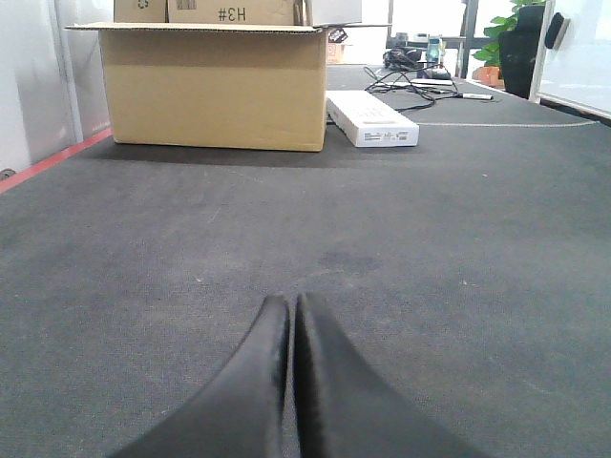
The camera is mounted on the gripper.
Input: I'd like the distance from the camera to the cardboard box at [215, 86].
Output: approximately 37.7 inches
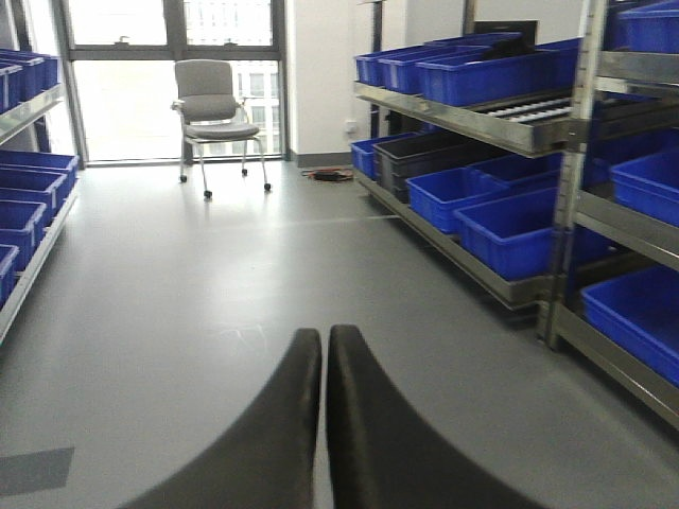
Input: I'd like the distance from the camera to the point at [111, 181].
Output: approximately 154.3 inches
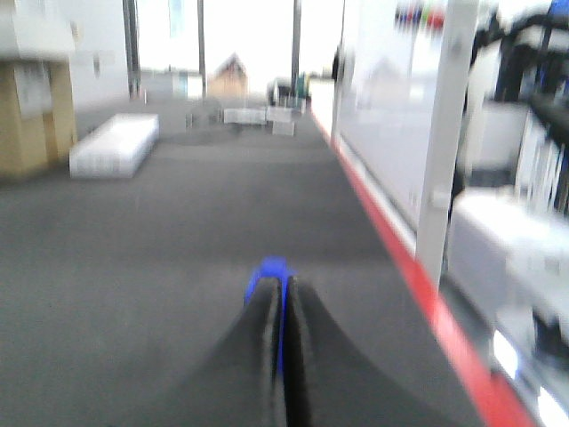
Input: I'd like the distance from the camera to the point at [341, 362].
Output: approximately 3.2 inches
